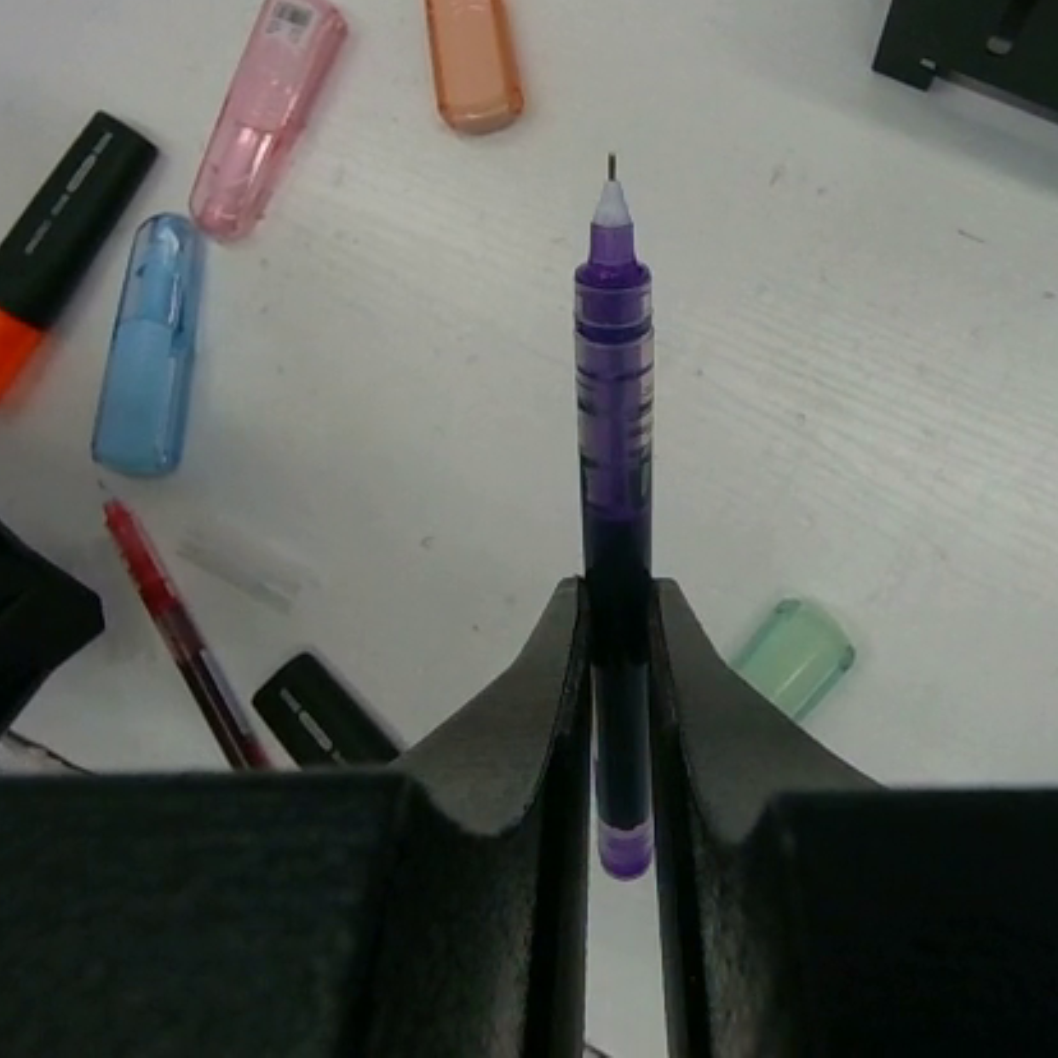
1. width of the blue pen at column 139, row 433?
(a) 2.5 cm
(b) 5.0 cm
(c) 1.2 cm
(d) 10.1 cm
(a) 2.5 cm
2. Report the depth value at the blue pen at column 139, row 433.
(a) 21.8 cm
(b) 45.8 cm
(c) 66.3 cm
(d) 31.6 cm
(d) 31.6 cm
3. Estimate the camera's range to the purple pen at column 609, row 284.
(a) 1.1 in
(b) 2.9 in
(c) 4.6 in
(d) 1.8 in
(c) 4.6 in
